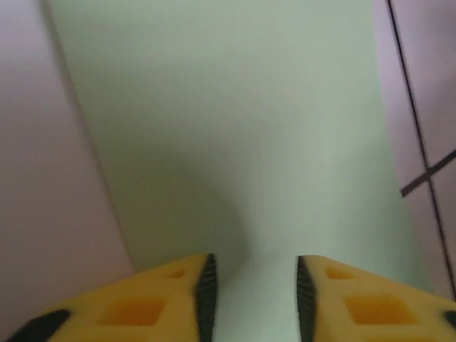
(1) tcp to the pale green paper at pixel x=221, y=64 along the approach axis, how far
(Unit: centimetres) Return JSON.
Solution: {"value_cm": 3}
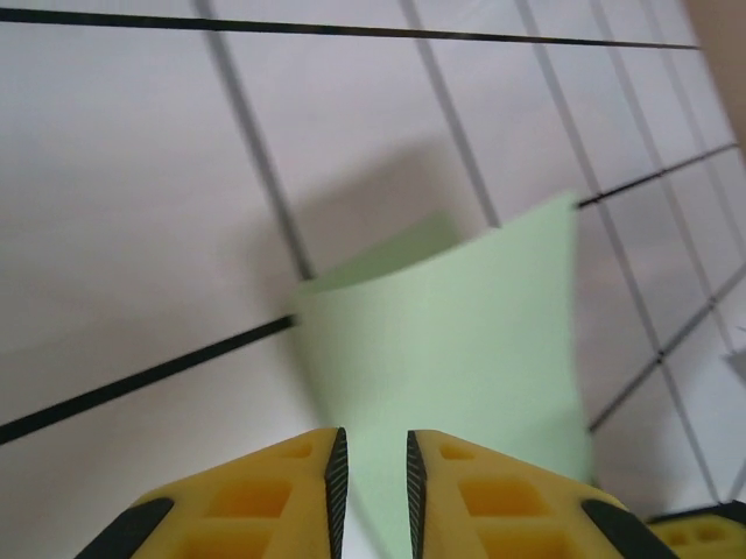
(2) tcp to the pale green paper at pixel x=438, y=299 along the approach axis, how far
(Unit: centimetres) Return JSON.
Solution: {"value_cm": 5}
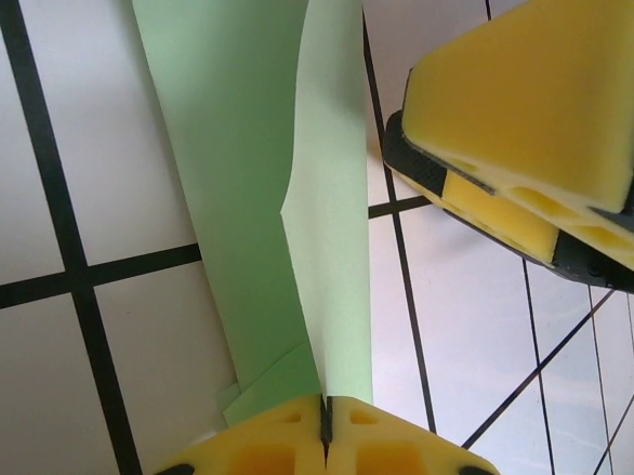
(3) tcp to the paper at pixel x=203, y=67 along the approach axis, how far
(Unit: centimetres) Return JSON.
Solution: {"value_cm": 3}
